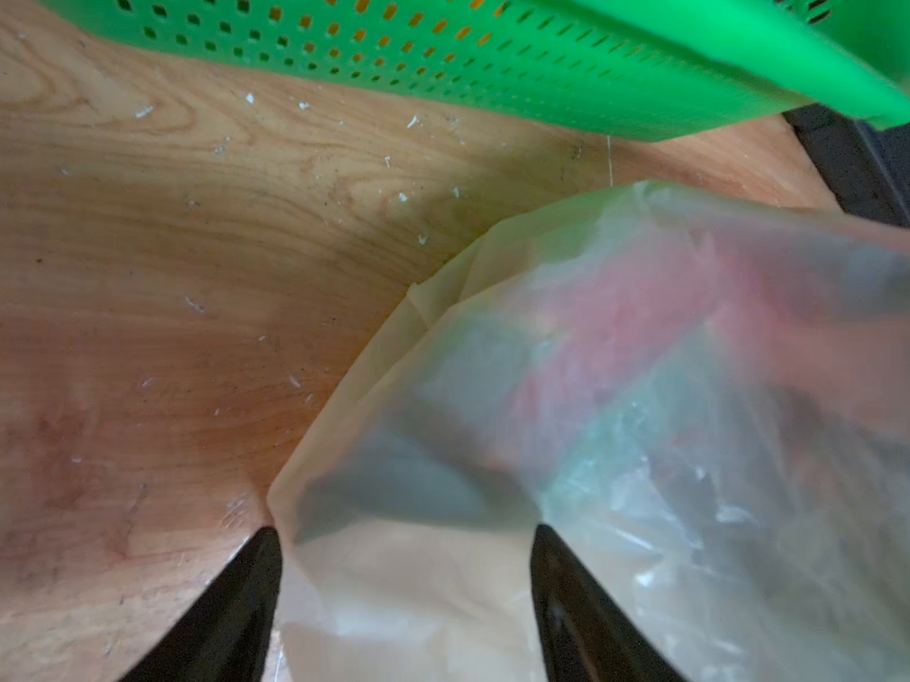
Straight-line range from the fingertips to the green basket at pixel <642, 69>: 0.156 m.
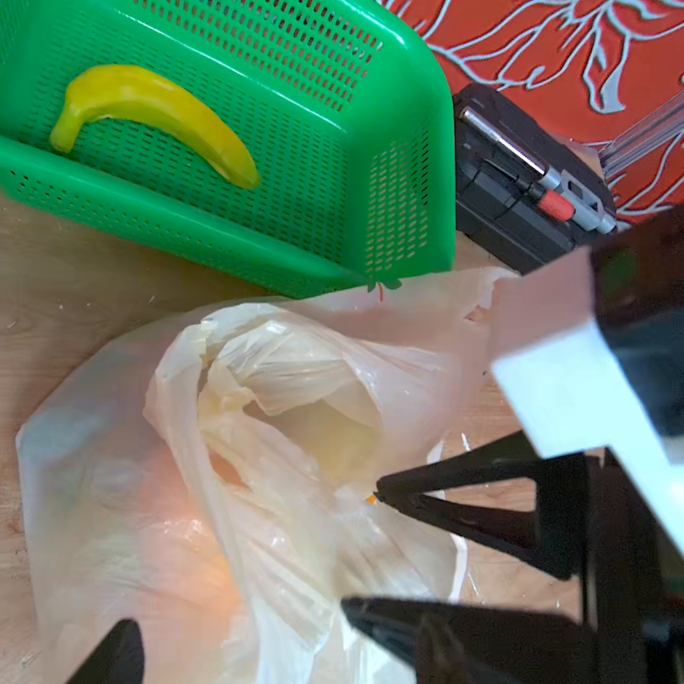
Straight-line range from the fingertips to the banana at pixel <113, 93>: 0.373 m.
